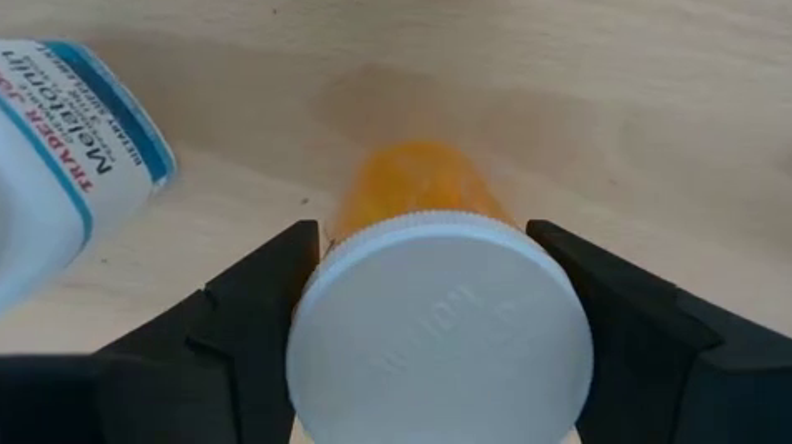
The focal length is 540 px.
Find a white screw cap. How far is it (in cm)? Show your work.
Pixel: (435, 320)
Endpoints: (290, 327), (589, 327)
Span in pixels = 589 - 290 = 299 px
True span: about 4.2 cm
Depth = focal length * true span / span in pixels = 540 * 4.2 / 299 = 7.6 cm
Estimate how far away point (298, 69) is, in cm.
15.5
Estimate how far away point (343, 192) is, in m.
0.162
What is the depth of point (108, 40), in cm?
15.2
